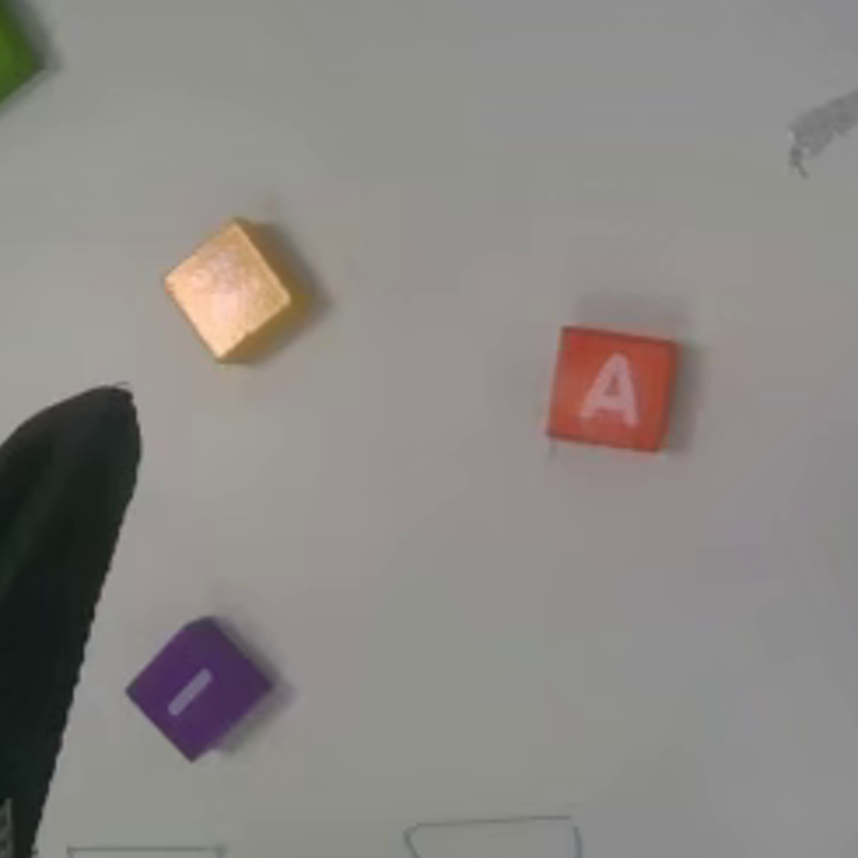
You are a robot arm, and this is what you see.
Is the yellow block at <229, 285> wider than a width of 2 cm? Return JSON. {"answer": true}
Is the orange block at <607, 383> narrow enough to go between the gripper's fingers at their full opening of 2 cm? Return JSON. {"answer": false}
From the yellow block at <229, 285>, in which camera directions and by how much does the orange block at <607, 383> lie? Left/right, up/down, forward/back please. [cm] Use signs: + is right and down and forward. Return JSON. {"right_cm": 10.3, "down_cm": 2.9, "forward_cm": -1.8}
